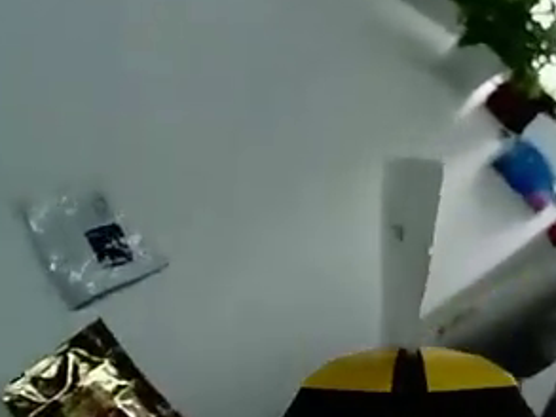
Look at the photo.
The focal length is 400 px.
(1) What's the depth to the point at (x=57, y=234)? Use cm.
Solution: It's about 17.9 centimetres away.
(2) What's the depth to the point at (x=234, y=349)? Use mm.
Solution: 192 millimetres from the camera.
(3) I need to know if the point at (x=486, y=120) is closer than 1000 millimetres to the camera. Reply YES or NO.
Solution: YES
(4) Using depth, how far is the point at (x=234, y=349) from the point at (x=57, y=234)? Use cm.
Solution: Roughly 10.4 centimetres.
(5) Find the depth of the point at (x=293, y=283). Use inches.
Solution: 9.4 inches from the camera.
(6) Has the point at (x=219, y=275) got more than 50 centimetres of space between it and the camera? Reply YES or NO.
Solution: NO
